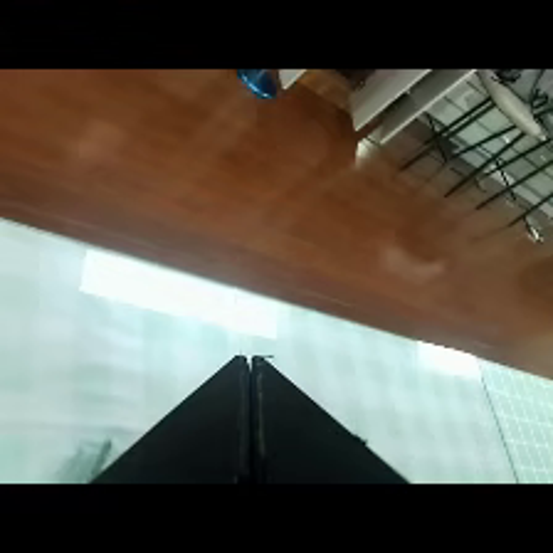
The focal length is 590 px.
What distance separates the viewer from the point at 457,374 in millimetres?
1046

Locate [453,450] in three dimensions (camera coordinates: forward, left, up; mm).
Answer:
(923, -304, -257)

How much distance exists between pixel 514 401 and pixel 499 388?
1.92 inches

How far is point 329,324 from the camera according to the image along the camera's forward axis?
33.87 inches

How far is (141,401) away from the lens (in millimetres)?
592

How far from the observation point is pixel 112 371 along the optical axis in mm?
585

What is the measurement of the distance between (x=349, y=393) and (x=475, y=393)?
0.356 meters

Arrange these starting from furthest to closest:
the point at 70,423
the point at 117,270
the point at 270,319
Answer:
1. the point at 270,319
2. the point at 117,270
3. the point at 70,423

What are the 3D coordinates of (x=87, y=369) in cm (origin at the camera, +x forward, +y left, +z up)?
(56.9, 16.3, -8.0)

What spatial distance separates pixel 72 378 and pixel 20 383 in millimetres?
49

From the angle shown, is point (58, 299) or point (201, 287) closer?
point (58, 299)

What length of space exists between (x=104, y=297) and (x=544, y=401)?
1005mm

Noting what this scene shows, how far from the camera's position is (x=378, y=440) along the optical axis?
2.668 ft

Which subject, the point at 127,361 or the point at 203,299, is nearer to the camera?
the point at 127,361

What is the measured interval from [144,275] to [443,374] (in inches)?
22.94

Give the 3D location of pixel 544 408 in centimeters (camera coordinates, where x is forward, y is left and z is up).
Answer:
(122.2, -59.1, -25.3)

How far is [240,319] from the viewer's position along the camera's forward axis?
0.741m

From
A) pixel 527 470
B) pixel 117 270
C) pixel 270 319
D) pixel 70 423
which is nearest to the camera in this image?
pixel 70 423

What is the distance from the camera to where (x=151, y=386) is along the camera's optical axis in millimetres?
608

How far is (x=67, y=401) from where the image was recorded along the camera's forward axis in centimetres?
54.0

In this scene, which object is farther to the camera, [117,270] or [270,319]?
[270,319]

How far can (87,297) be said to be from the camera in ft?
1.994

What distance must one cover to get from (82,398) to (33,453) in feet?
0.226
